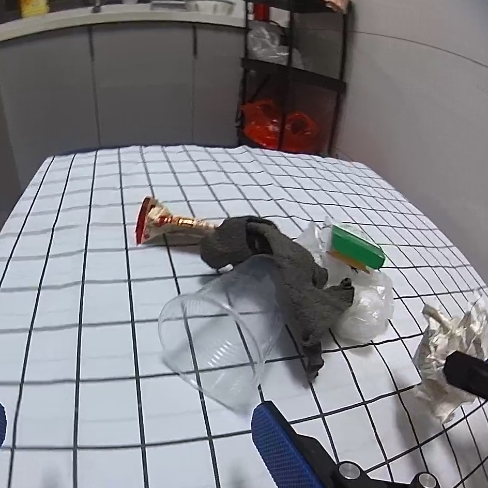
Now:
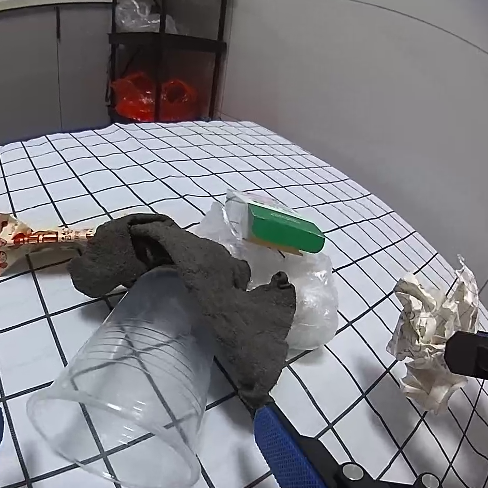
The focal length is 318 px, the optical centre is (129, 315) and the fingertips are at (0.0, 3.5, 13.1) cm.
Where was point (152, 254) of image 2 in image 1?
[259, 244]
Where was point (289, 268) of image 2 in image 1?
[356, 279]
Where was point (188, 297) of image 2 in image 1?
[277, 275]
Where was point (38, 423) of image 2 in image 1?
[162, 338]
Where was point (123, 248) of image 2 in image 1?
[240, 235]
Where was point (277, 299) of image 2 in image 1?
[341, 295]
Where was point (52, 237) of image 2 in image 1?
[189, 223]
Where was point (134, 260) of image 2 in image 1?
[245, 245]
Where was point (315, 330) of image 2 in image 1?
[365, 325]
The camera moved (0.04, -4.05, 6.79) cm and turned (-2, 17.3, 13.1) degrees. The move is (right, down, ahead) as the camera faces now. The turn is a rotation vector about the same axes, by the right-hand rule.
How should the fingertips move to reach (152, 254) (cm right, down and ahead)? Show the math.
Same point in image 1: (259, 244)
Lens distortion: too large to triangulate
Estimated depth ≈ 15.9 cm
Right of the camera = (x - centre x) × depth / focal length = (152 - 129) × 15.9 / 318 = 1.1 cm
Down from the camera = (y - centre y) × depth / focal length = (254 - 315) × 15.9 / 318 = -3.0 cm
From the fingertips = (right, down, depth) - fingertips = (1.1, -3.0, 15.9) - (0.0, 3.5, 13.1) = (1.1, -6.5, 2.8) cm
Between the fingers? no
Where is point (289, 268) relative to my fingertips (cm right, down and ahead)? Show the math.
Same point in image 1: (356, 279)
Lens distortion: too large to triangulate
Estimated depth ≈ 18.3 cm
Right of the camera ≈ 10.1 cm
Down from the camera ≈ -3.0 cm
From the fingertips = (right, down, depth) - fingertips = (10.1, -3.0, 18.3) - (0.0, 3.5, 13.1) = (10.1, -6.5, 5.2) cm
Between the fingers? no
